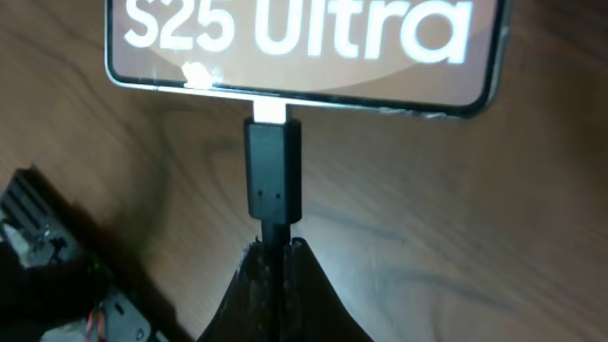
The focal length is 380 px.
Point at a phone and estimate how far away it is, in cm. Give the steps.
Location: (329, 15)
Edges: (107, 19), (507, 19)
Size in the image = 507 − 107 = 400 px
Physical size ≈ 8.1 cm
Distance = focal length × physical size ÷ size in the image = 380 × 8.1 ÷ 400 = 7.7 cm
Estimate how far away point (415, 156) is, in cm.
31.3
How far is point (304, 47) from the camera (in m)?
0.07
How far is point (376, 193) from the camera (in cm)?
32.2
